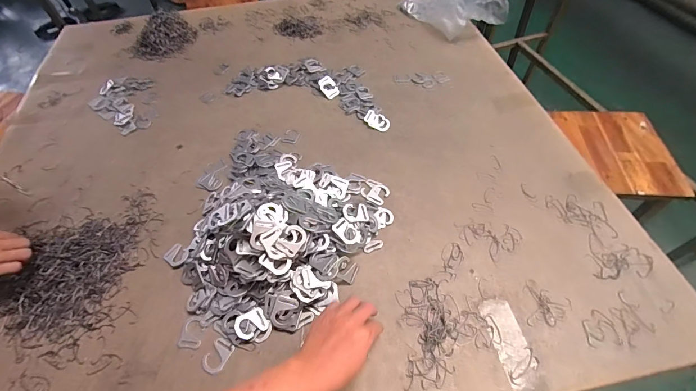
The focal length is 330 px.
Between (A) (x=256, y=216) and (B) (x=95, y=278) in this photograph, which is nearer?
(A) (x=256, y=216)

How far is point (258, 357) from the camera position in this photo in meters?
0.476

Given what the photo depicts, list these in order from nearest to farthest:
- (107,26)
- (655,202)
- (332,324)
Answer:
1. (332,324)
2. (655,202)
3. (107,26)

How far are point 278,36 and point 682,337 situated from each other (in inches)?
41.77

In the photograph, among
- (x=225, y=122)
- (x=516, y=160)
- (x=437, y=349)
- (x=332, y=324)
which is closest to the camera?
(x=332, y=324)

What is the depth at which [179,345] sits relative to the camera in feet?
1.591

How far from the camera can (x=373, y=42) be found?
3.051 ft

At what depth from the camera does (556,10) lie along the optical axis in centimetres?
160.9

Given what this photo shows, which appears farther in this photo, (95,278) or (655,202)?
(655,202)

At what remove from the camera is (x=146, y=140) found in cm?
74.3

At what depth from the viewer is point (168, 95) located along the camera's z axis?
82.8 centimetres

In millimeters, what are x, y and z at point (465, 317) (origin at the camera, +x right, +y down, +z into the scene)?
(175, 181, 493)

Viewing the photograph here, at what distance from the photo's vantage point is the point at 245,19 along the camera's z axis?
1.029 metres

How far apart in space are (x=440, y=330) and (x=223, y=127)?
61.4 cm

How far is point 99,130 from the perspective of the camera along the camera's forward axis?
2.468ft

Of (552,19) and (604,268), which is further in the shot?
(552,19)

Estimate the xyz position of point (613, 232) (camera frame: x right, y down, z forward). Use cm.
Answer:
(44.8, 6.2, 56.0)

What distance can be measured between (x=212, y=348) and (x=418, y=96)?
658 millimetres

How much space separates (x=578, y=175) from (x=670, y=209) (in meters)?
0.959

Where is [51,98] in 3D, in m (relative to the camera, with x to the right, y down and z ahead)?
(-0.743, -0.243, 0.833)

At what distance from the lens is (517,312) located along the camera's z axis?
49.4 centimetres

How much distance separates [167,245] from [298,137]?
0.331 meters

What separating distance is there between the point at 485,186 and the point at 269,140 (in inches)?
17.71
